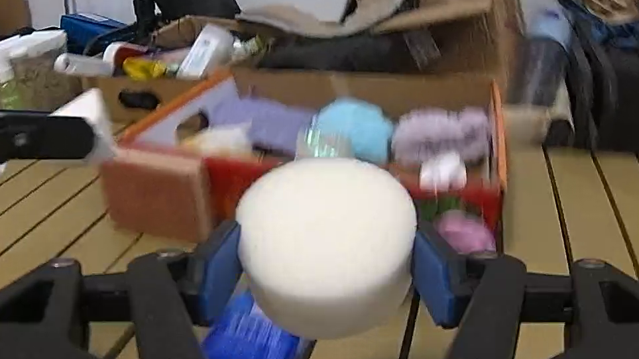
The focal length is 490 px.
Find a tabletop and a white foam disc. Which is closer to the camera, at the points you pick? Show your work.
Tabletop: at (591, 234), depth ≈ 36.8 cm
White foam disc: at (326, 234), depth ≈ 12.5 cm
Comparison: 12.5 < 36.8
Closer: white foam disc
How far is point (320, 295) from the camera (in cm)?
11.6
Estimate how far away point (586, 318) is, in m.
0.066
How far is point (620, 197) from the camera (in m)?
0.416
